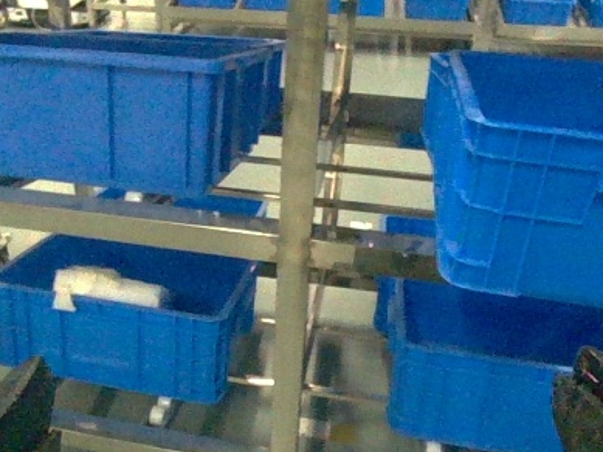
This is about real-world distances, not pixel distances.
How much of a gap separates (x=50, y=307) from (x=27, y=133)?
34.5cm

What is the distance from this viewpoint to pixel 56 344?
1.03m

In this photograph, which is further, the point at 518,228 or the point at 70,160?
the point at 70,160

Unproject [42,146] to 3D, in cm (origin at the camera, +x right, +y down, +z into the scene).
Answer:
(-33.2, -10.2, 78.1)

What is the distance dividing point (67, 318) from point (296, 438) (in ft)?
1.38

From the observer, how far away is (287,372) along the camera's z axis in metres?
0.82

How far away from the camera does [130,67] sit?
726 millimetres

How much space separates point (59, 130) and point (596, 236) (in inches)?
24.00

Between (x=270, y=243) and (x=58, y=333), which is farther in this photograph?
(x=58, y=333)

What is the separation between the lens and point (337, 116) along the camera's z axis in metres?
1.33

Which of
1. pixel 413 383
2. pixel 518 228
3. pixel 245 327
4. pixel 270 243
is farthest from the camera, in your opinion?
pixel 245 327

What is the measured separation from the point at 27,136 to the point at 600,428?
80.5 centimetres

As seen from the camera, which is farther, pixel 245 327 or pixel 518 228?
pixel 245 327

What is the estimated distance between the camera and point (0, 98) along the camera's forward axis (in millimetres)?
766

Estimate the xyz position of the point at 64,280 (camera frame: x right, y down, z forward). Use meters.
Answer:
(-0.384, 0.090, 0.992)

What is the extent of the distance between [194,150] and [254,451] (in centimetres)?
48.7

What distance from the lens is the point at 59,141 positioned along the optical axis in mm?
775

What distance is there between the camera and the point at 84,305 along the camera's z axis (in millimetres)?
992

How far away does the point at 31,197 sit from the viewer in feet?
2.53

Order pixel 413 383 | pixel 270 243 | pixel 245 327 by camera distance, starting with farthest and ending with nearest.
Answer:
pixel 245 327, pixel 413 383, pixel 270 243

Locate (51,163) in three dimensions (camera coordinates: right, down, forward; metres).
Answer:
(-0.322, -0.081, 0.789)

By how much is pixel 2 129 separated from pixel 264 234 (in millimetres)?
372

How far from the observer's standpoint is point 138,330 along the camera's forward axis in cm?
99.1
